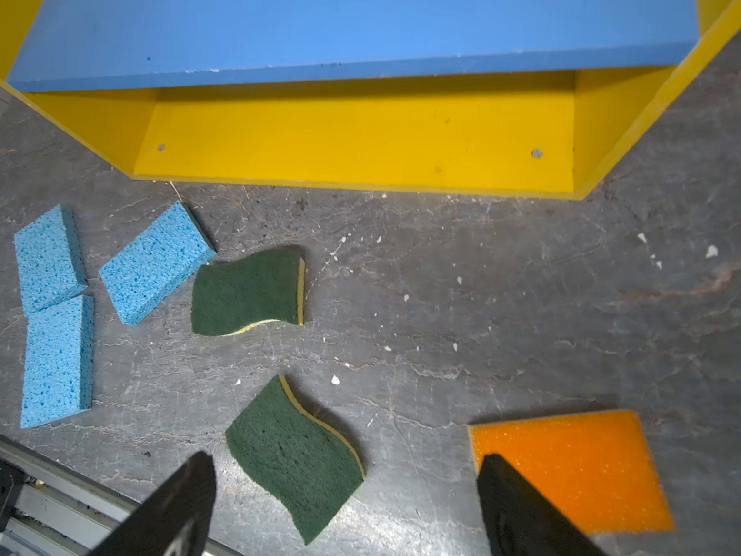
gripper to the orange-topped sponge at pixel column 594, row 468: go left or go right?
right

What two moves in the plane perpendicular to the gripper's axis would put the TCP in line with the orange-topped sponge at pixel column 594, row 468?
right: 6.7 inches / down: 4.7 inches

